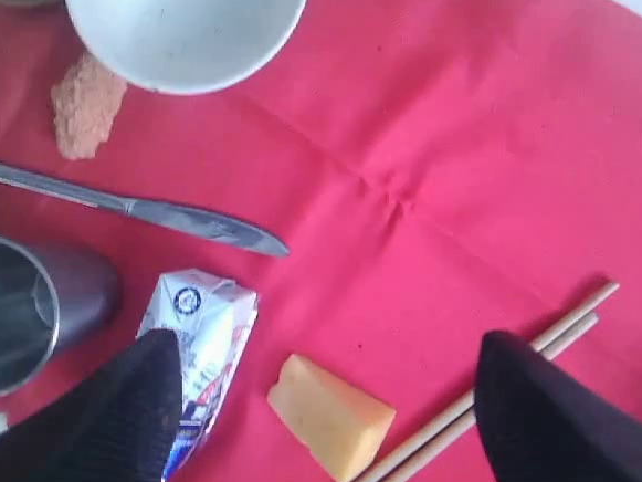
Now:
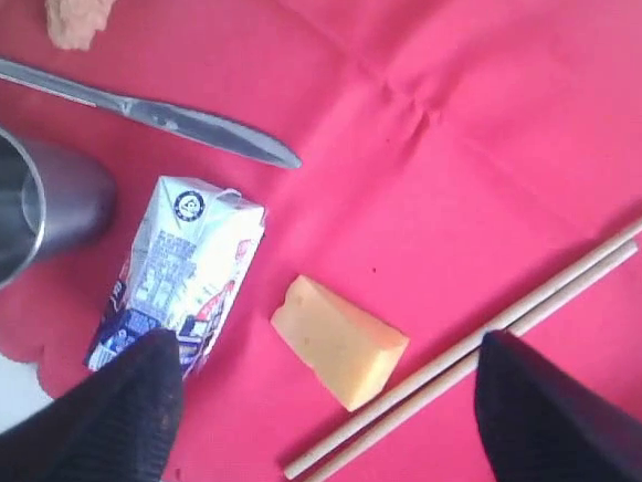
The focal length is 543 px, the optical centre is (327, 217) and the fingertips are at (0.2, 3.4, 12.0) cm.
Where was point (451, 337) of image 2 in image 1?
[435, 407]
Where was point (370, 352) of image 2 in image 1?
[359, 426]
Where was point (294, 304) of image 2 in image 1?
[287, 382]
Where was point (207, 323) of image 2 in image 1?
[206, 406]
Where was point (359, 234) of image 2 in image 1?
[345, 313]
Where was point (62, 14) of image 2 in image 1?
[70, 131]
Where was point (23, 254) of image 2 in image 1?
[43, 347]
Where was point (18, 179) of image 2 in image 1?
[29, 283]
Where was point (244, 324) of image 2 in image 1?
[242, 402]
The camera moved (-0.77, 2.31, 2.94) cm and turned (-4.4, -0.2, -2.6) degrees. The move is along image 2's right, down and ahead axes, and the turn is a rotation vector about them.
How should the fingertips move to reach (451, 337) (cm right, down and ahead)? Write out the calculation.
Match in image 1: (435, 407)
Lens distortion: small
Without the rotation = (435, 407) rotated by (4.4, 0.2, 2.6) degrees = (427, 366)
Shift in y = 366 - 337 = 29 px
Pixels from centre = 366 - 217 = 149 px
Depth = (focal length * move down - pixels from centre * move ahead) / shift = (543 * 2.31 - 149 * 2.94) / 29 = (1254.33 - 438.06) / 29 = 816.27 / 29 = 28.1 cm
Right of the camera = (x - centre x) * depth / focal length = (451 - 327) * 28.1 / 543 = 6.4 cm
Down from the camera = (y - centre y) * depth / focal length = (337 - 217) * 28.1 / 543 = 6.2 cm
From the fingertips = (right, down, depth) - fingertips = (6.4, 6.2, 28.1) - (0.2, 3.4, 12.0) = (6.2, 2.8, 16.1) cm
Between the fingers? no
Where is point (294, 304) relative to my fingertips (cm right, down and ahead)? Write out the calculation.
Match in image 1: (287, 382)
Lens distortion: small
Without the rotation = (287, 382) rotated by (4.4, 0.2, 2.6) degrees = (283, 335)
Shift in y = 335 - 304 = 31 px
Pixels from centre = 335 - 217 = 118 px
Depth = (focal length * move down - pixels from centre * move ahead) / shift = (543 * 2.31 - 118 * 2.94) / 31 = (1254.33 - 346.92) / 31 = 907.41 / 31 = 29.3 cm
Right of the camera = (x - centre x) * depth / focal length = (294 - 327) * 29.3 / 543 = -1.8 cm
Down from the camera = (y - centre y) * depth / focal length = (304 - 217) * 29.3 / 543 = 4.7 cm
From the fingertips = (right, down, depth) - fingertips = (-1.8, 4.7, 29.3) - (0.2, 3.4, 12.0) = (-2.0, 1.3, 17.3) cm
Between the fingers? no
